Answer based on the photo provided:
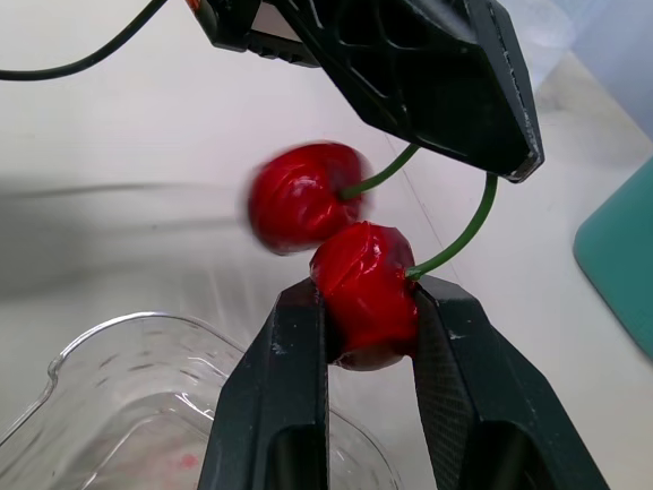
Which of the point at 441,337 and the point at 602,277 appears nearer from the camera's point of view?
the point at 441,337

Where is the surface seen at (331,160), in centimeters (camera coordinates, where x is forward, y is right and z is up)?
(9.8, 0.1, 1.9)

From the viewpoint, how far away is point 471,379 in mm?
61

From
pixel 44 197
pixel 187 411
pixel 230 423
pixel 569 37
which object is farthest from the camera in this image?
pixel 569 37

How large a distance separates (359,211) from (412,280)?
0.075ft

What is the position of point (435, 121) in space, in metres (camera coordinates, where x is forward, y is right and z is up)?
(0.072, 0.018, 0.020)

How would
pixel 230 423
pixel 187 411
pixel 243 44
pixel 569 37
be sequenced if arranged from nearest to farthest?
pixel 230 423 < pixel 243 44 < pixel 187 411 < pixel 569 37

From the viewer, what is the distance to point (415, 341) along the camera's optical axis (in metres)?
0.085

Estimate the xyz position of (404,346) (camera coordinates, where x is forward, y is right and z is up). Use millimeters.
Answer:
(84, 15, -19)

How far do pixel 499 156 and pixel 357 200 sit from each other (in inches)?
1.57

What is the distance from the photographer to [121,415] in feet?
0.745

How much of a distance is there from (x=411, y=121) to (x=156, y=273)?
0.772 feet

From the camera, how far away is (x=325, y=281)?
86 mm

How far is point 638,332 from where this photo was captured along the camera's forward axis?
13.63 inches

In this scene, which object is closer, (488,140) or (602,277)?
(488,140)

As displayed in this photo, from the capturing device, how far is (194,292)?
27.5cm

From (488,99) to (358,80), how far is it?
2.3 cm

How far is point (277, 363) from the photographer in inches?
2.57

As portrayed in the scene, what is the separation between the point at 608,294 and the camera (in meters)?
0.363

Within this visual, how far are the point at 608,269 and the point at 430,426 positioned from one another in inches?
13.98

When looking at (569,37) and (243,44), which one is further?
(569,37)

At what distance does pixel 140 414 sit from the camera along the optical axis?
230 millimetres
